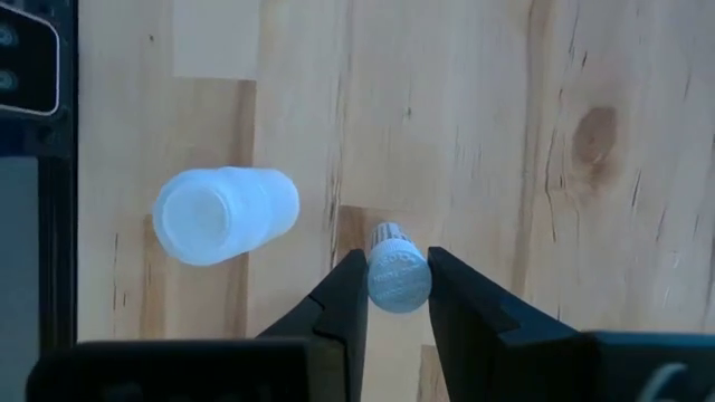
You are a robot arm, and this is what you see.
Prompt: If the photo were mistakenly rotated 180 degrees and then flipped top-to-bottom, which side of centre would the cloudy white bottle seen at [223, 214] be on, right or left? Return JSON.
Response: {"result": "right"}

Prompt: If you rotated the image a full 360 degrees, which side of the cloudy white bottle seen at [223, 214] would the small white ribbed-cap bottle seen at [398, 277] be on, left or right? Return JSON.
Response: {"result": "right"}

